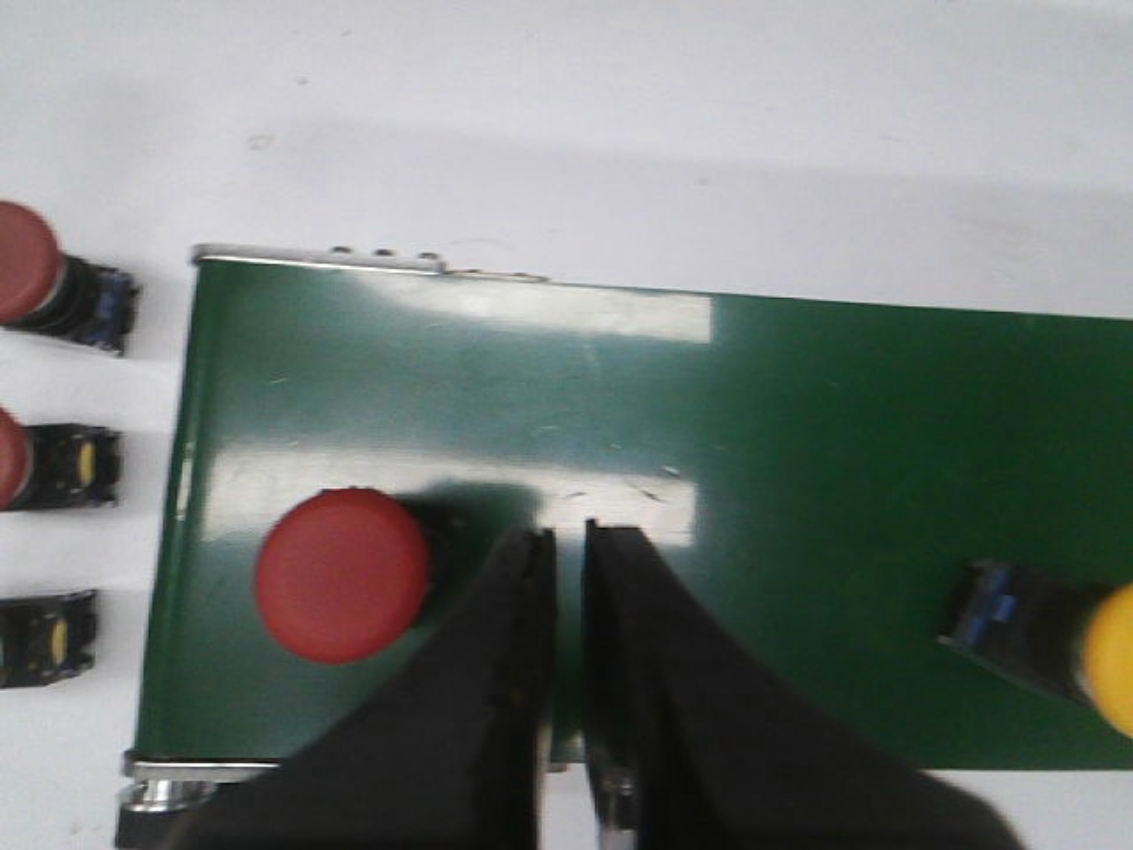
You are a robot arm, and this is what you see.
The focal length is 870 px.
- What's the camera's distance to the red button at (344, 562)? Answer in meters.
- 0.194 meters.
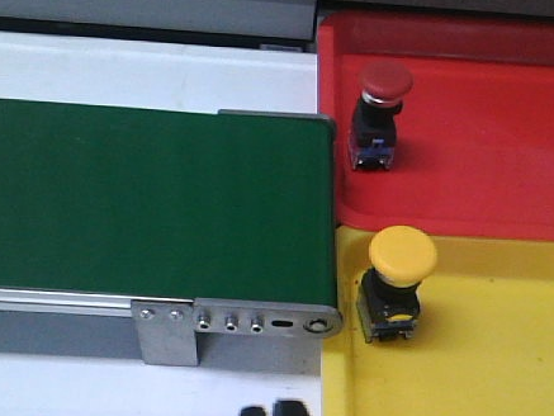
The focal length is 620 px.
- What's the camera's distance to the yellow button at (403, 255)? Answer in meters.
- 0.344 meters.
